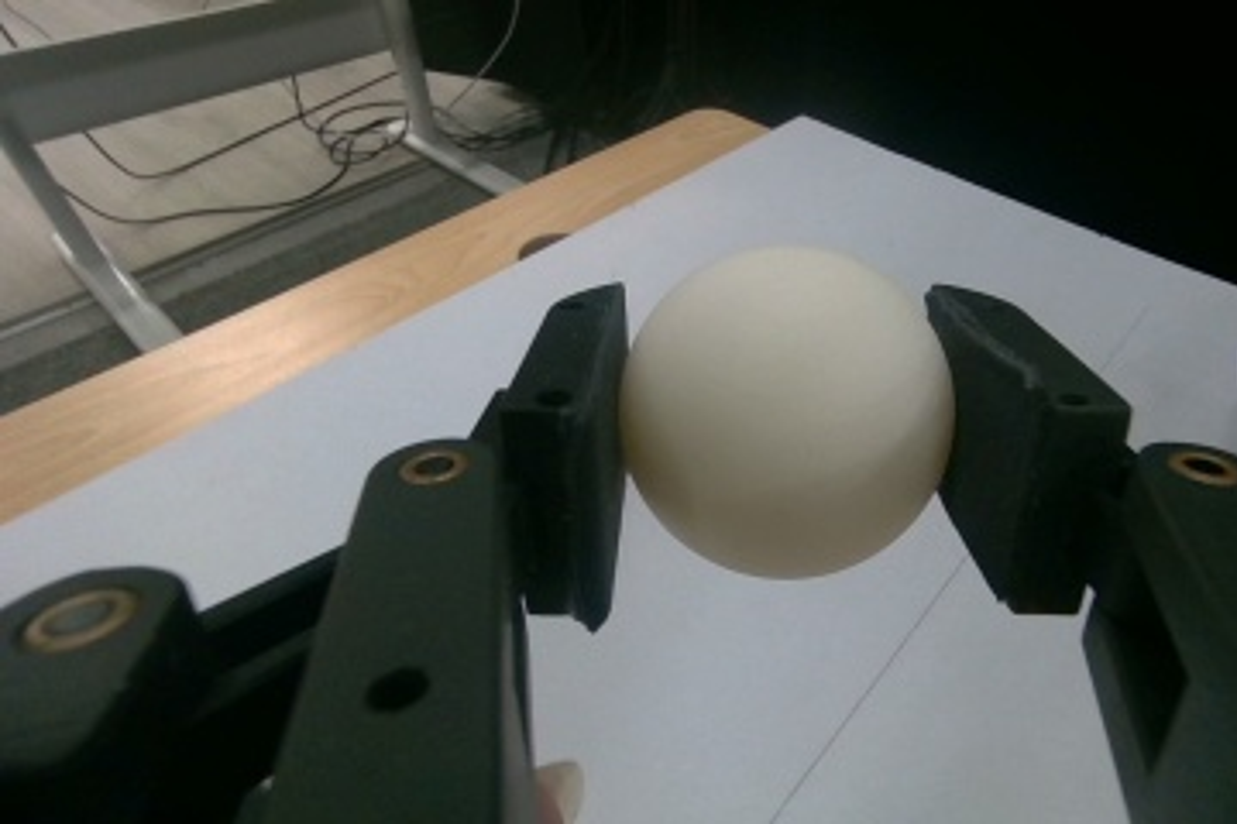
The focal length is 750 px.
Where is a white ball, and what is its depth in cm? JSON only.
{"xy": [785, 382], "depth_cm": 9.6}
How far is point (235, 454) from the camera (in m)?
0.328
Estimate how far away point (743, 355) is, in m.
0.098
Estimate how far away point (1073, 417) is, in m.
0.080
